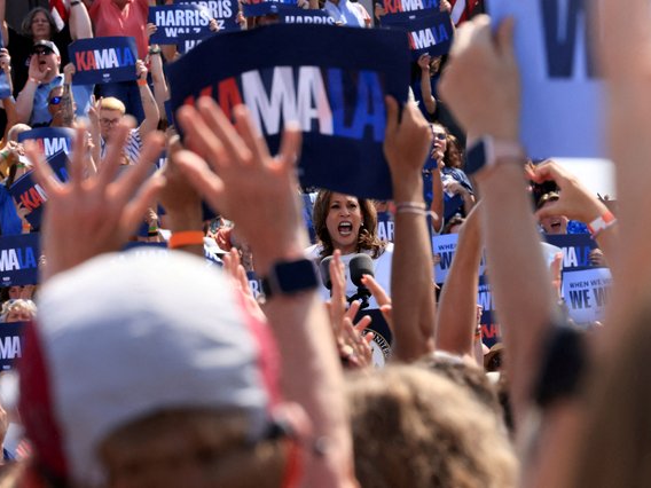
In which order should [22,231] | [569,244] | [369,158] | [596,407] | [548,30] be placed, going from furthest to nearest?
[22,231], [569,244], [369,158], [548,30], [596,407]

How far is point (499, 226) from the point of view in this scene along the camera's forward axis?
13.3 ft

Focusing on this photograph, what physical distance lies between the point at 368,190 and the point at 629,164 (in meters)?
4.25

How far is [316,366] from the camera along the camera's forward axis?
3.57 meters

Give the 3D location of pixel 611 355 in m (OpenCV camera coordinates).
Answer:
(0.27, 0.10, 2.56)

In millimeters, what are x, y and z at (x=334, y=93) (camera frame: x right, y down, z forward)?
(22, -386, 7047)

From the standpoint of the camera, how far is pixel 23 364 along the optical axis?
9.45 feet

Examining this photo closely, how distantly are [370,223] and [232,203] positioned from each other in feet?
33.3

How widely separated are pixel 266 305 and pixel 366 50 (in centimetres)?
298

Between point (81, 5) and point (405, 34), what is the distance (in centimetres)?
1748

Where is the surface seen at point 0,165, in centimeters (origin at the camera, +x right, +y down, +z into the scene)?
(-235, -57, 1989)

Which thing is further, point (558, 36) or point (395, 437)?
point (558, 36)

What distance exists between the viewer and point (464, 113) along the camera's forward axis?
14.4 feet

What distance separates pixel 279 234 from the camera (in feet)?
12.0

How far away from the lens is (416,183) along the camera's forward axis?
6.48m

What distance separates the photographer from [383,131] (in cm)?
700

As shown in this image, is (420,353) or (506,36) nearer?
(506,36)

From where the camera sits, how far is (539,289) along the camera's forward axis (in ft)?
12.9

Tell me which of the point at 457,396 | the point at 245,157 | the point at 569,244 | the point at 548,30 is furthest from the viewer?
the point at 569,244

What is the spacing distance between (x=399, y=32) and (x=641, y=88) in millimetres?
4371

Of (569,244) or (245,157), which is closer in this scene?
(245,157)

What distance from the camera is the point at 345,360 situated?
6.57m

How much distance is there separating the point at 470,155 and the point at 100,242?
2.31ft
